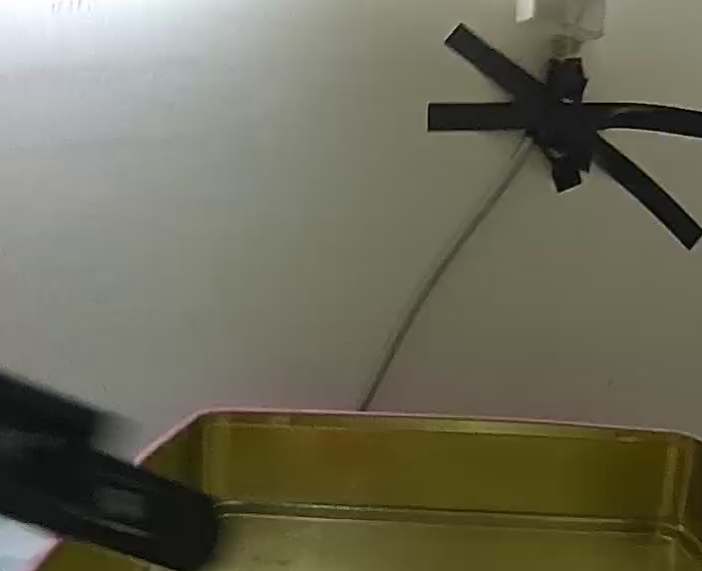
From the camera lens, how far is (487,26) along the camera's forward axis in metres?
0.452

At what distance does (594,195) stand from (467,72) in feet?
0.362

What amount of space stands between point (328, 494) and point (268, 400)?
78 mm

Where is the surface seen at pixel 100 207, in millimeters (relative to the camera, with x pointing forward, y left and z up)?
(457, 158, 54)

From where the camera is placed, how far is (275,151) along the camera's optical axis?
0.457 meters

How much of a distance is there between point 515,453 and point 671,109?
0.252 metres

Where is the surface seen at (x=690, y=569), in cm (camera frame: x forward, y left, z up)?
(36.2, -19.5, -14.6)

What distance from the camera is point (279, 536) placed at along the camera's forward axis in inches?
15.36

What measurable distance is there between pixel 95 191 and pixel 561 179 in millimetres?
295

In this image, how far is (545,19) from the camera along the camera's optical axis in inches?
16.52

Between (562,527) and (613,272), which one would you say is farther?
(613,272)

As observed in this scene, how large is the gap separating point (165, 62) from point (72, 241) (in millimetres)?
130

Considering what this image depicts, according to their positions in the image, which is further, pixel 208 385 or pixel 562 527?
pixel 208 385

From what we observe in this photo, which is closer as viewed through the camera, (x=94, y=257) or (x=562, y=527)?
(x=562, y=527)

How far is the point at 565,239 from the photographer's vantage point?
0.464 meters

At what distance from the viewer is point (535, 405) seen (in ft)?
1.543

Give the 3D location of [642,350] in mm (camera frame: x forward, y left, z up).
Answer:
(469, -195, -36)

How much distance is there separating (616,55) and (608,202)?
3.90 inches

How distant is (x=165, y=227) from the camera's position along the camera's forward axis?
459mm

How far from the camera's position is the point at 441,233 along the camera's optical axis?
462 millimetres

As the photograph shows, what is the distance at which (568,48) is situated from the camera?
0.447 m
